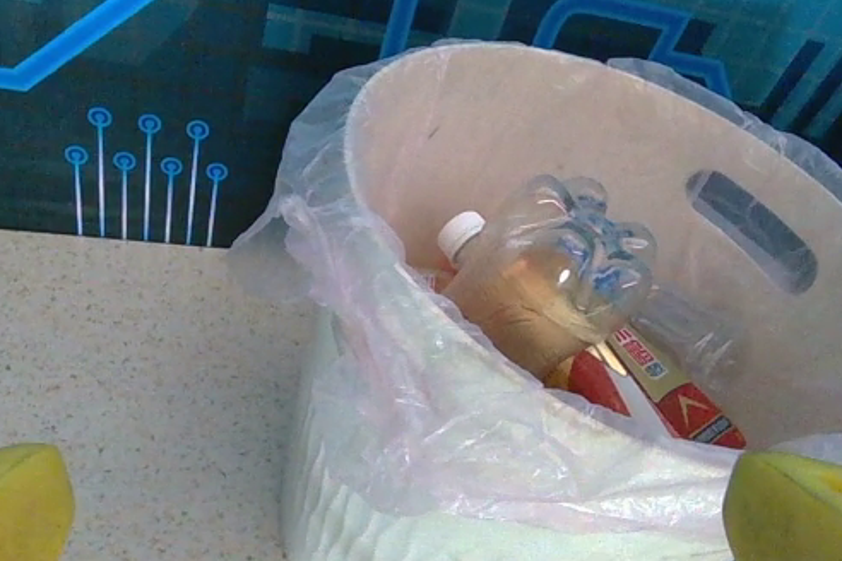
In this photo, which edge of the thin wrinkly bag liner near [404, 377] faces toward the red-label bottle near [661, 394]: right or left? right
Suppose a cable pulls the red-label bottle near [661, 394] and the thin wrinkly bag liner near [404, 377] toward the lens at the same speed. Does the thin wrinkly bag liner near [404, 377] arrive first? yes
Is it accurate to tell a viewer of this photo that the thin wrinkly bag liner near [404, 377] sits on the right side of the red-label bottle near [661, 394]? no
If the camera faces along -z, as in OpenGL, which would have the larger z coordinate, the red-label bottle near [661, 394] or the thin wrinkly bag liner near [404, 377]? the thin wrinkly bag liner
